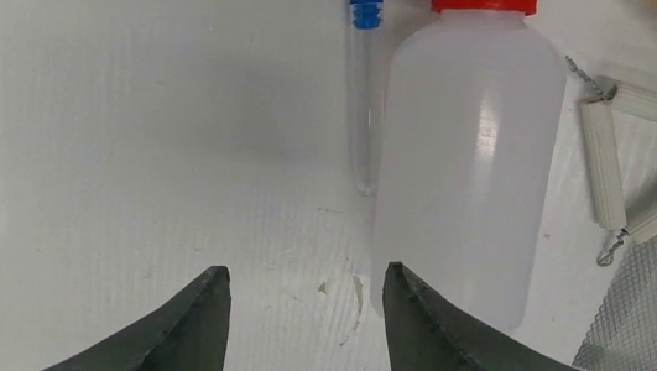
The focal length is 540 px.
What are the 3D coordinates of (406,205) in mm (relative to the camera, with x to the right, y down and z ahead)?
(27, 7, 190)

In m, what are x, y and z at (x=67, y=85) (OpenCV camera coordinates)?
(-0.107, -0.041, 0.216)

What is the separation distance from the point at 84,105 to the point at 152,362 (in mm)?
169

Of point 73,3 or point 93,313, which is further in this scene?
point 93,313

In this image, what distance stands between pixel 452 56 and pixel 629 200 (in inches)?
4.58

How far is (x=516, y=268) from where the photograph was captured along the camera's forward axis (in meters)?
0.191

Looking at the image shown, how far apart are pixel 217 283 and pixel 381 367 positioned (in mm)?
146

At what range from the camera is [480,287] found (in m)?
0.189

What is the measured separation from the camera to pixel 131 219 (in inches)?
9.06

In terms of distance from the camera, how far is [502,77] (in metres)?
0.170

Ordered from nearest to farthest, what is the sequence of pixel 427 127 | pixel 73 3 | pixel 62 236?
pixel 427 127
pixel 73 3
pixel 62 236

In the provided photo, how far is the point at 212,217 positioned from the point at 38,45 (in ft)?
0.321

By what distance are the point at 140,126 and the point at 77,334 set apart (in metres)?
0.105

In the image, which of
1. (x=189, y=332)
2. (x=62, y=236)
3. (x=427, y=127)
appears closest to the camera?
(x=189, y=332)

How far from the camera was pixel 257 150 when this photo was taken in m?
0.224

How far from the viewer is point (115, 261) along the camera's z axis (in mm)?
235

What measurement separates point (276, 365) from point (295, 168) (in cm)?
9.5

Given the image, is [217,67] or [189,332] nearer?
[189,332]

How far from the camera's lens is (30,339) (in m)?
0.243

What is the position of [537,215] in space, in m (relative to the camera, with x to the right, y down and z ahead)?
(0.073, 0.011, 0.189)

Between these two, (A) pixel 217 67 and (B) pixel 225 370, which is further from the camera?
(B) pixel 225 370

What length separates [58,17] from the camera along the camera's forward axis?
210mm

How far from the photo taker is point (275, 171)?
0.226 meters
